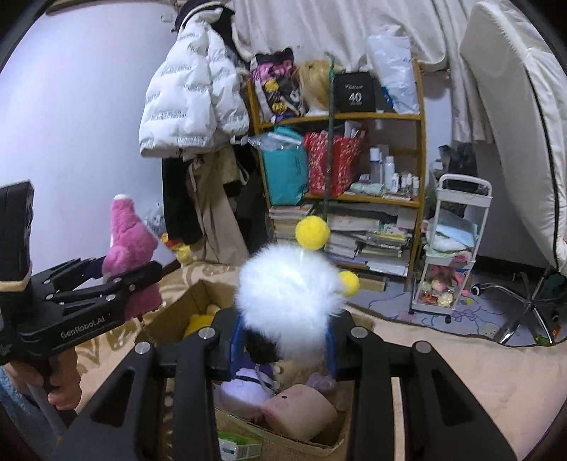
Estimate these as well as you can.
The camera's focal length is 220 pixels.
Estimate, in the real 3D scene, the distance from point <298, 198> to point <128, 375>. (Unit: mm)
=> around 902 millimeters
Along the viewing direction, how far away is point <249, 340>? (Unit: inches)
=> around 3.5 inches
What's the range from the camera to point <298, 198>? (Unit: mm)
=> around 919 millimeters
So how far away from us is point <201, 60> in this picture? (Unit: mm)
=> around 611 millimeters
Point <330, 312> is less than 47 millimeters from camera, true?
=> no
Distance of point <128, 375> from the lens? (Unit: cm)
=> around 4.9 centimeters
